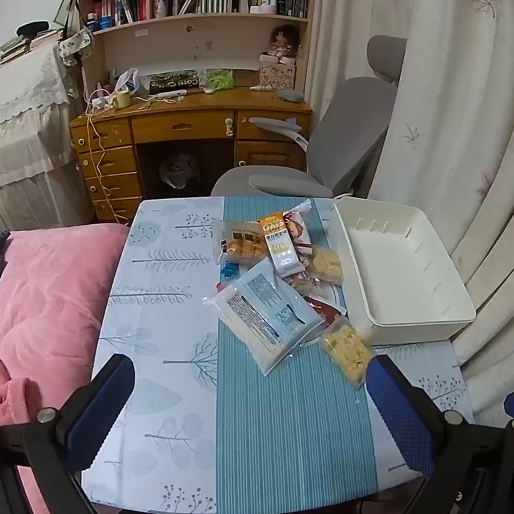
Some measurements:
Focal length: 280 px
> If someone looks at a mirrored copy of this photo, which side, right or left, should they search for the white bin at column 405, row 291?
Left
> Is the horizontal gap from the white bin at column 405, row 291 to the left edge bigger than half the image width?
Yes
